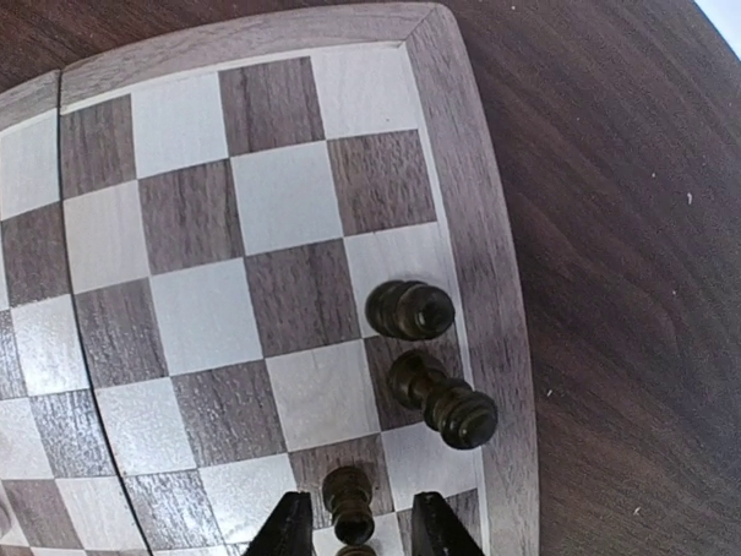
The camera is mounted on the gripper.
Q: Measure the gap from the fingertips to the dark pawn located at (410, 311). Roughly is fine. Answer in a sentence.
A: The separation between the fingertips and the dark pawn located at (410, 311) measures 5 cm.
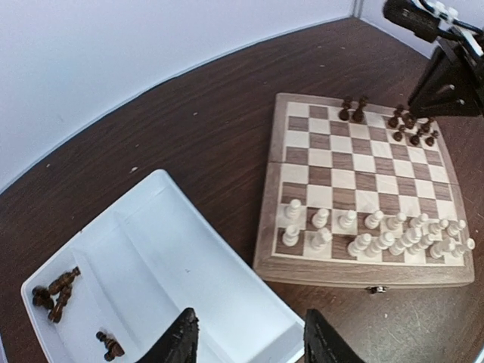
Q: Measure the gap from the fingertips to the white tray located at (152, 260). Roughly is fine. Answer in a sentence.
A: The separation between the fingertips and the white tray located at (152, 260) measures 23 cm.
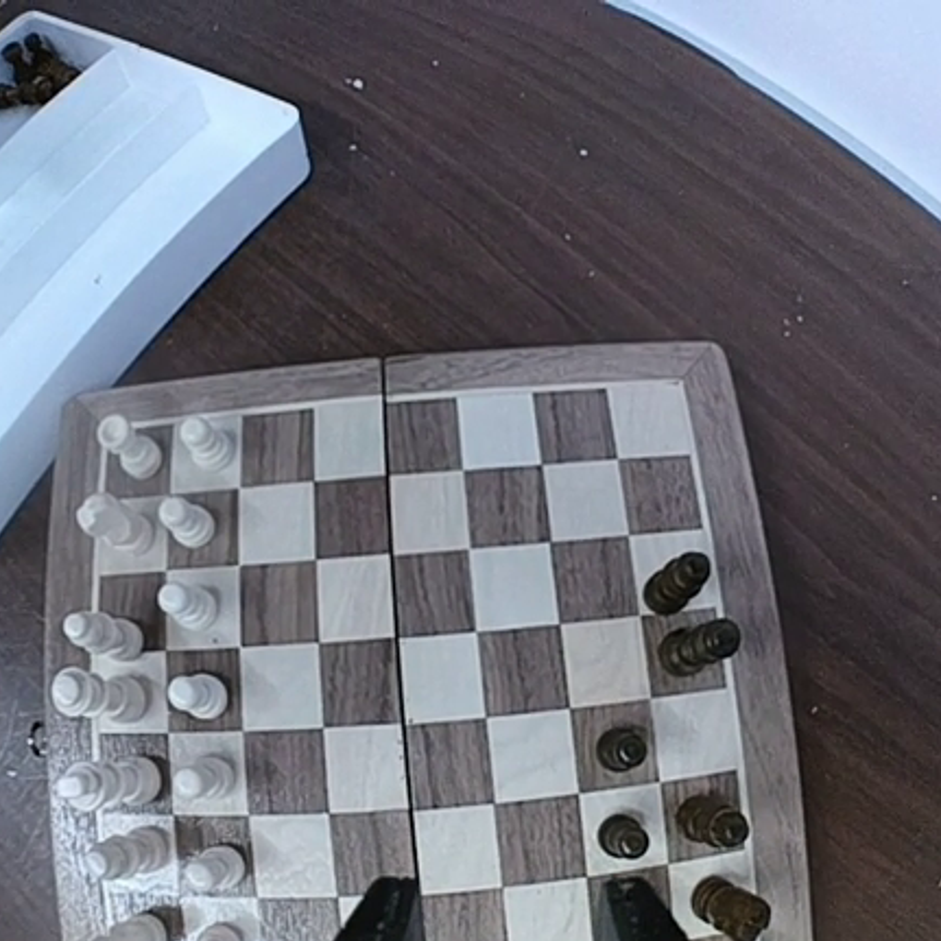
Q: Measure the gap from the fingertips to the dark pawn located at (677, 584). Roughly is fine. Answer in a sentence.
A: The separation between the fingertips and the dark pawn located at (677, 584) measures 16 cm.
